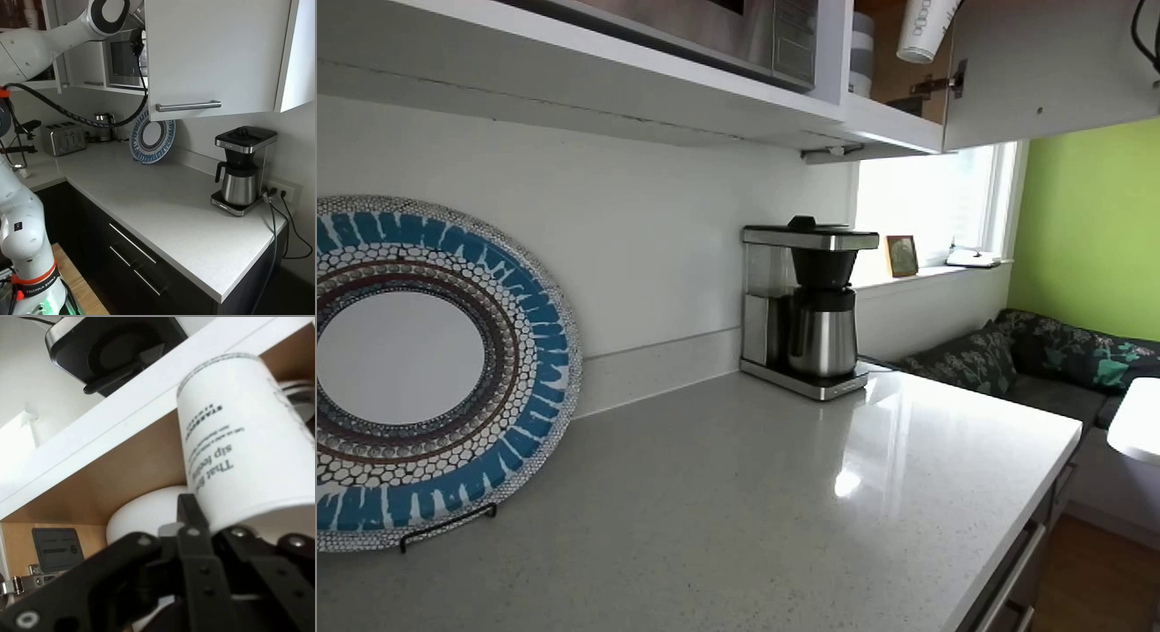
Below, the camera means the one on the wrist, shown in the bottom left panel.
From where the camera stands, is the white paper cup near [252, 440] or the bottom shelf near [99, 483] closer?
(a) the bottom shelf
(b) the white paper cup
(b)
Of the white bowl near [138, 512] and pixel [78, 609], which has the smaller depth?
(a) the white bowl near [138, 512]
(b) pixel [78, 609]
(b)
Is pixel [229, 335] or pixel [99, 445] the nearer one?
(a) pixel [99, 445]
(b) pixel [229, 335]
(b)
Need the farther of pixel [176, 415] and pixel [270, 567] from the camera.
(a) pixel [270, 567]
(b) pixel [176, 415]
(b)
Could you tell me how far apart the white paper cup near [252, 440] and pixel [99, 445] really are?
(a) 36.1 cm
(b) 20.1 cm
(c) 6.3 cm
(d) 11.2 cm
(b)
